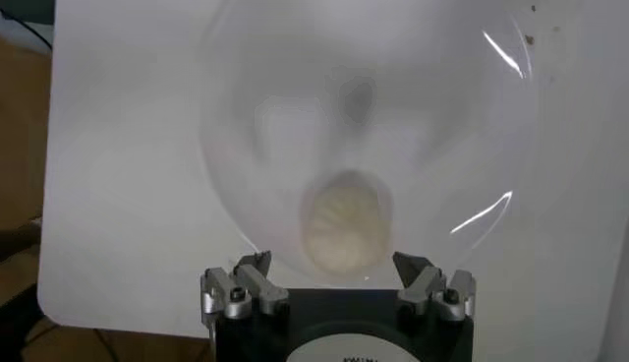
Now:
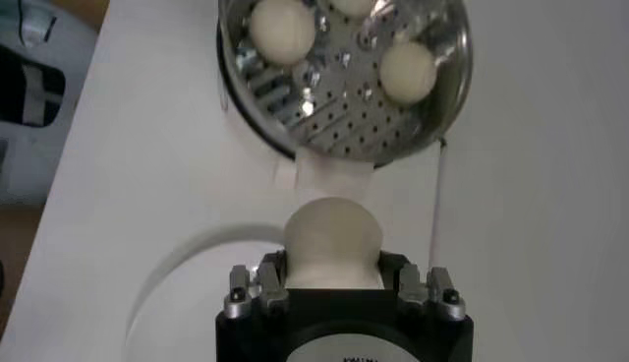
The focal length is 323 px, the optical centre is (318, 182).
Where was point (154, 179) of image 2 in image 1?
out of view
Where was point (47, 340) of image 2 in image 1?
[104, 91]
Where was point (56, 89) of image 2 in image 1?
out of view
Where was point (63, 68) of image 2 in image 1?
out of view
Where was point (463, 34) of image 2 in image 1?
out of view
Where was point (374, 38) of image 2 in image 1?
out of view
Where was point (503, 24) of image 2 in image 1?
out of view
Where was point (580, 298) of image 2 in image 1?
out of view
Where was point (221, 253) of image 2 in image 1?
out of view
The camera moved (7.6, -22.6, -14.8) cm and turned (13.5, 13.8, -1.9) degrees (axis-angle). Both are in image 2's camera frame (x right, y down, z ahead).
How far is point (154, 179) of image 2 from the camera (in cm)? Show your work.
Same point in image 1: out of view, so can't triangulate
Depth ~ 46.3 cm
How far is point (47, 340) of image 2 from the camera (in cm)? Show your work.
Same point in image 1: (104, 91)
Lens distortion: small
Without the rotation = (104, 91) rotated by (-13.5, -13.8, 1.9) degrees = (-15, 149)
Shift in y = 149 - 340 = -191 px
Pixels from centre = 149 - 182 = -33 px
Depth = (focal length * move down - pixels from centre * move ahead) / shift = (323 * (-22.6) - (-33) * (-14.8)) / (-191) = (-7299.8 - 488.4) / (-191) = -7788.2 / (-191) = 40.8 cm
